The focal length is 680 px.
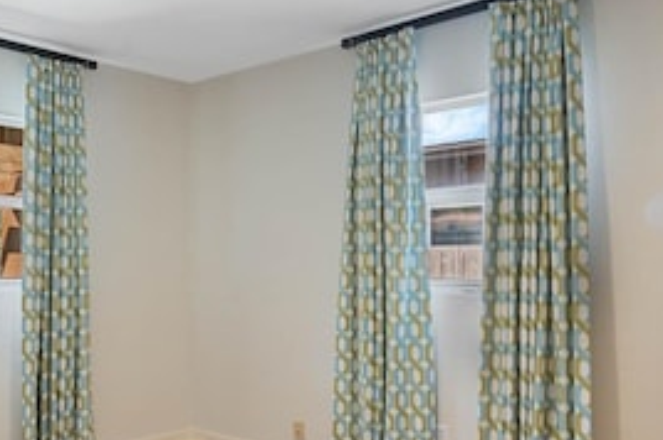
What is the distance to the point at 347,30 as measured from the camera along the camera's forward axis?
3.89 m

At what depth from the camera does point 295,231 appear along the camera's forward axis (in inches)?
169

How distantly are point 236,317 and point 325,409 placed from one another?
0.93 m

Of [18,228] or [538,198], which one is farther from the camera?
[18,228]

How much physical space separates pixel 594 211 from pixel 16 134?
314 cm

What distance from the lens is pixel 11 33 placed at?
3815 mm

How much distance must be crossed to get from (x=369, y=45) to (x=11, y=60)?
81.0 inches

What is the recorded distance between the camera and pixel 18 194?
390cm

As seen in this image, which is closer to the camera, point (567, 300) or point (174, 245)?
point (567, 300)

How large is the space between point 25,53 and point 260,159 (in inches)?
60.1

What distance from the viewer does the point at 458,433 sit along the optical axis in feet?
11.4

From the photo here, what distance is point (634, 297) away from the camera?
117 inches

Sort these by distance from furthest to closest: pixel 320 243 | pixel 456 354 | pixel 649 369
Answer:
pixel 320 243 → pixel 456 354 → pixel 649 369

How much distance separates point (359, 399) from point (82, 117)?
2.36m

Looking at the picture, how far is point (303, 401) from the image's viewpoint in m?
4.17

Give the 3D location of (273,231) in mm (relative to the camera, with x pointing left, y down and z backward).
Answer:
(386, 83, -4405)

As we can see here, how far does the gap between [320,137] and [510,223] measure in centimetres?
143

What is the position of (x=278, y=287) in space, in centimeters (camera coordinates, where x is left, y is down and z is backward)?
(35, 45, -435)

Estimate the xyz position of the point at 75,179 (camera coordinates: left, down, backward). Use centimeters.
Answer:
(153, -23, -402)

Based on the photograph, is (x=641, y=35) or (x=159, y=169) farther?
(x=159, y=169)

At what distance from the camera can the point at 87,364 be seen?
401cm

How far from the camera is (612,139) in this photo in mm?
3064

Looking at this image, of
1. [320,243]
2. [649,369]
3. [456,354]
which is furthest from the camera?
[320,243]
